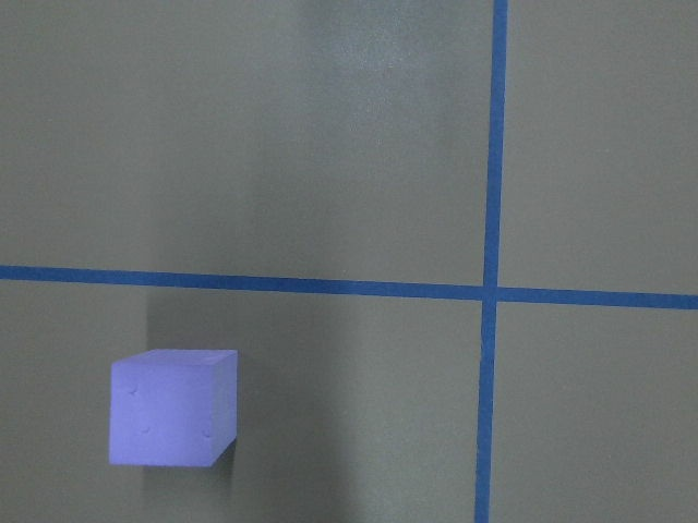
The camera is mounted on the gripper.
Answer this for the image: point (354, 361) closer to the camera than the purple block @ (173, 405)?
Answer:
No.
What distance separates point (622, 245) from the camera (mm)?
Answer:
~353 mm.
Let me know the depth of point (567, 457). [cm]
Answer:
~35.0 cm.
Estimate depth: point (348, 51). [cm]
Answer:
~36.1 cm.
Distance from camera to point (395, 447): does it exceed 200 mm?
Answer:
Yes.
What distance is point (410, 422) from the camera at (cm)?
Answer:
~35.2 cm.
